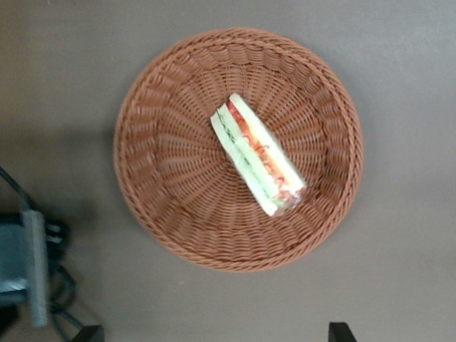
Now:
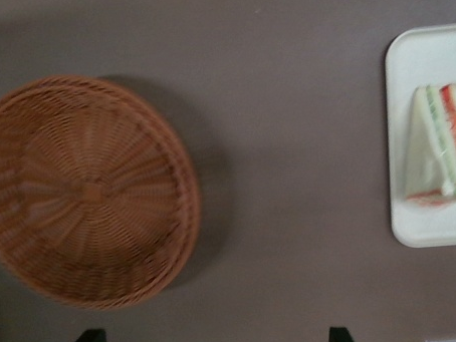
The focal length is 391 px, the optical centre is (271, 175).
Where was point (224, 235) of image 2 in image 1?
[356, 207]
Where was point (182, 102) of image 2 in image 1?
[343, 72]
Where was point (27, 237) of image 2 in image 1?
[159, 192]
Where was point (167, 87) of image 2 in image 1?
[331, 55]
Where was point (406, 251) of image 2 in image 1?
out of view
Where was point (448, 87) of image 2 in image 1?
out of view
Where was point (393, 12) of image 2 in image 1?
out of view
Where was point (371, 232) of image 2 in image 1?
out of view
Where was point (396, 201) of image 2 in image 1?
out of view
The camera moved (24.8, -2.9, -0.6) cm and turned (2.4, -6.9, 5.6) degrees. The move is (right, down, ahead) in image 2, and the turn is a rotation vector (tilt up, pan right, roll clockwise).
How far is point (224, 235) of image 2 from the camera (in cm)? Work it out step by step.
Same point in image 1: (356, 207)
Lens distortion: small
With the camera's turn undone = (356, 207) rotated by (-2.4, 6.9, -5.6) degrees = (411, 214)
Disparity in x = 411 - 224 = 187 px
Pixels from centre = 411 - 271 = 140 px
Depth = (focal length × move right - pixels from centre × move ahead) / disparity = (391 × 24.8 - 140 × (-0.6)) / 187 = (9696.8 - (-84)) / 187 = 9780.8 / 187 = 52.3 cm
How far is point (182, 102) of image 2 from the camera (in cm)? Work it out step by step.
Same point in image 1: (343, 72)
Lens distortion: small
With the camera's turn undone = (343, 72) rotated by (-2.4, 6.9, -5.6) degrees = (382, 78)
Disparity in x = 382 - 182 = 200 px
Pixels from centre = 382 - 271 = 111 px
Depth = (focal length × move right - pixels from centre × move ahead) / disparity = (391 × 24.8 - 111 × (-0.6)) / 200 = (9696.8 - (-66.6)) / 200 = 9763.4 / 200 = 48.8 cm
